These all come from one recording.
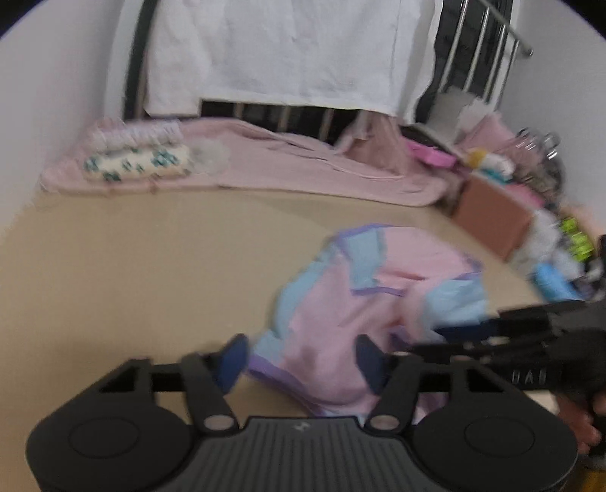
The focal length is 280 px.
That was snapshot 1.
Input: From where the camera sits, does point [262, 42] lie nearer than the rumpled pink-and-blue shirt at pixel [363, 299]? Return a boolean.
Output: false
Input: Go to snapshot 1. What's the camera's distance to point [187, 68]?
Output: roughly 44.2 cm
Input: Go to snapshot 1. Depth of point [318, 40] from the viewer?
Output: roughly 50.7 cm
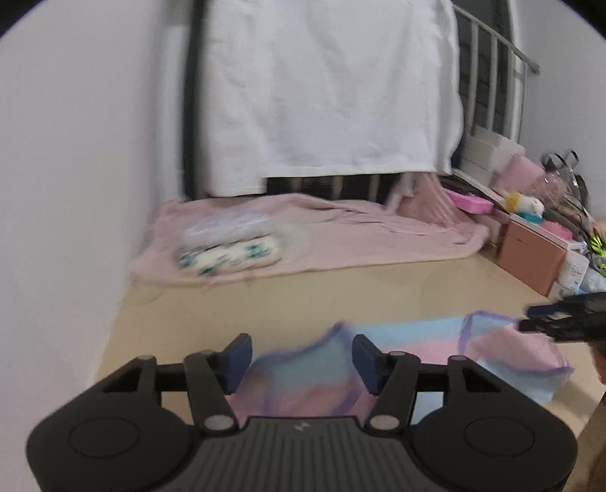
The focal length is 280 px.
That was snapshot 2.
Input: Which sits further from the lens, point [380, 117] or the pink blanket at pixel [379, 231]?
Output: point [380, 117]
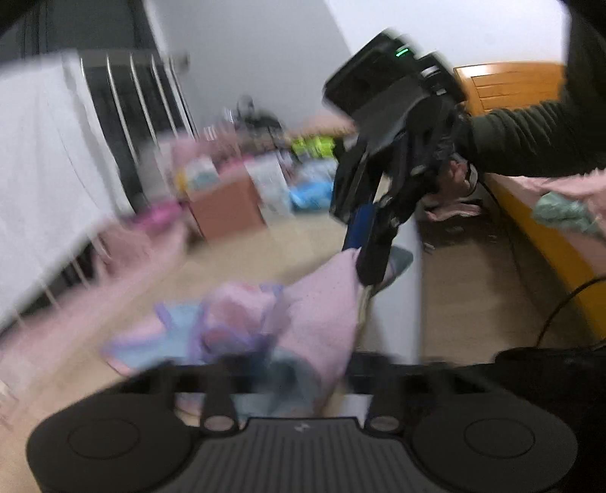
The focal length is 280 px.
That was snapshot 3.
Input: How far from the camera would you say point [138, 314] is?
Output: roughly 39.9 cm
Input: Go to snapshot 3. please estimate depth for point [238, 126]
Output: roughly 74.5 cm
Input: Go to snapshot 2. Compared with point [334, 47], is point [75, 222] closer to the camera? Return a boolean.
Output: true
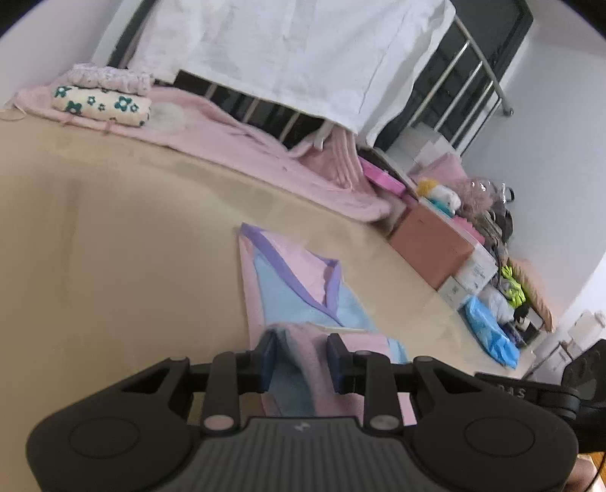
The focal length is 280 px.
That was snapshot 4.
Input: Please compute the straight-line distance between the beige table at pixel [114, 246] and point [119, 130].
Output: roughly 28.3 cm
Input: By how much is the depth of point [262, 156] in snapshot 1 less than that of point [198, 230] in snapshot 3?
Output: 20.2 cm
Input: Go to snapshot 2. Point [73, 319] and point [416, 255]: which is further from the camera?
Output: point [416, 255]
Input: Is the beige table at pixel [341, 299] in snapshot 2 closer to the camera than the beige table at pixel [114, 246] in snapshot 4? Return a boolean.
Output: false
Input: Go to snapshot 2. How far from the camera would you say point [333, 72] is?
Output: roughly 56.0 cm
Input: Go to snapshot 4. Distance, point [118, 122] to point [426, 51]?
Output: roughly 86.8 cm
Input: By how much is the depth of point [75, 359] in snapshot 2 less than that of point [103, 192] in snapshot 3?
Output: 45.2 cm
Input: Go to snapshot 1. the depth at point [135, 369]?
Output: roughly 8.0 cm
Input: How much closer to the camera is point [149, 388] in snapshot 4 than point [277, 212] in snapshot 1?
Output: 31.3 cm
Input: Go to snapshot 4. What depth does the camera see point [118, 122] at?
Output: roughly 31.1 cm
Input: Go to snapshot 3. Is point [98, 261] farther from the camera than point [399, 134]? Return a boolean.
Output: true
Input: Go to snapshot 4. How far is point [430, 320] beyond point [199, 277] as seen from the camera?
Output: roughly 20.2 cm
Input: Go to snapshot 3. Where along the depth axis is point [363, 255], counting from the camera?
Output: roughly 15.3 cm
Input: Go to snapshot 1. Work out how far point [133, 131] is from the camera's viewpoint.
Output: roughly 31.0 cm
